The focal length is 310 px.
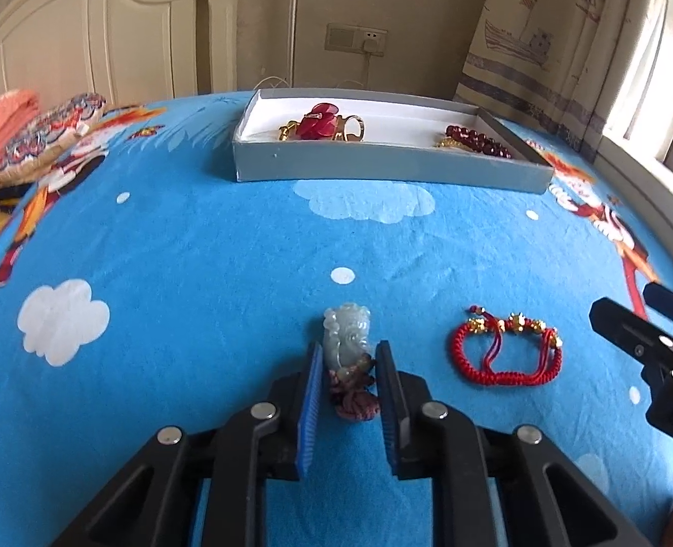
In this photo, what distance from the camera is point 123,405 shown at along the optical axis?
0.105 m

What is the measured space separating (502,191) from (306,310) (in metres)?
0.213

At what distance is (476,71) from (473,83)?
0.033m

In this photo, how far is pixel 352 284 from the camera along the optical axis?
0.527 feet

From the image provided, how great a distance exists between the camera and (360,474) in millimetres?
98

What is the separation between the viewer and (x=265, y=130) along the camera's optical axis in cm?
28.2

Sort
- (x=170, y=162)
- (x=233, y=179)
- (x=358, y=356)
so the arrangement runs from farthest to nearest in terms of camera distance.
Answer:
(x=170, y=162) > (x=233, y=179) > (x=358, y=356)

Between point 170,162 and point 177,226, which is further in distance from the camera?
point 170,162

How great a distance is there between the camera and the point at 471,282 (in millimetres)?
168

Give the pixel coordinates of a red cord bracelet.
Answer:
[505, 353]

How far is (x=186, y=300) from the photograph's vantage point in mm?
146

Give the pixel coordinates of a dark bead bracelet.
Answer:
(477, 140)

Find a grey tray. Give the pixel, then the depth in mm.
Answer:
[391,165], 224 mm

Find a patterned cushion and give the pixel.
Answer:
(47, 130)

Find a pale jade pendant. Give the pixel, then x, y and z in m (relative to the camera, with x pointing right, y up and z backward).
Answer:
[348,333], at (0.005, -0.024, -0.124)

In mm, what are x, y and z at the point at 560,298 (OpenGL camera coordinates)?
(145, -16, -164)

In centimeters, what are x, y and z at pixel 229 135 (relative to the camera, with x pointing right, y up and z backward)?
(-10.9, 13.8, -28.0)

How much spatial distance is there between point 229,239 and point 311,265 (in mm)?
53

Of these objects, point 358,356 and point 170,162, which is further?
point 170,162

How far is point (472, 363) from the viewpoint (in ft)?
0.429

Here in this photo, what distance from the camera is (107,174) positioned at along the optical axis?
231 mm

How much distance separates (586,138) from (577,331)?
47.0 cm
